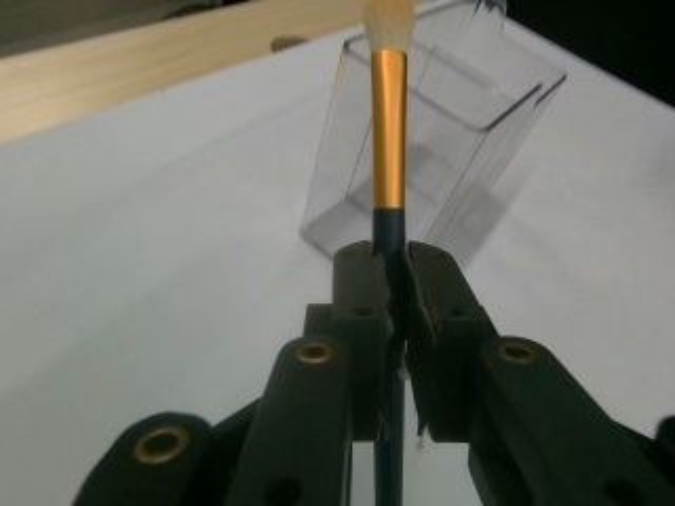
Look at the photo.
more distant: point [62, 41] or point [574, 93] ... point [62, 41]
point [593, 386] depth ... 21.9 cm
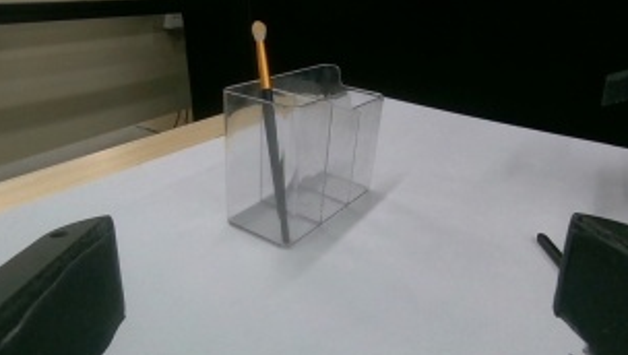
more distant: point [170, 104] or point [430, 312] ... point [170, 104]
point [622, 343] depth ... 7.0 cm
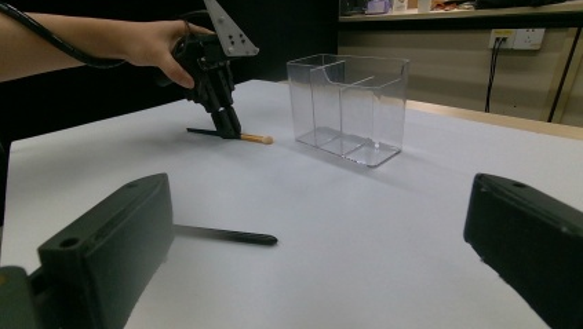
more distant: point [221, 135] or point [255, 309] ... point [221, 135]
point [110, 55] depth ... 36.4 cm
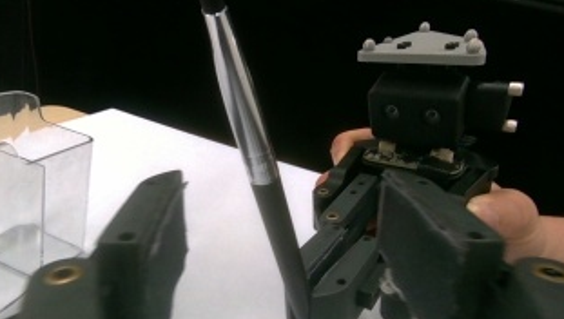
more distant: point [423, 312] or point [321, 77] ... point [321, 77]
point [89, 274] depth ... 6.5 cm
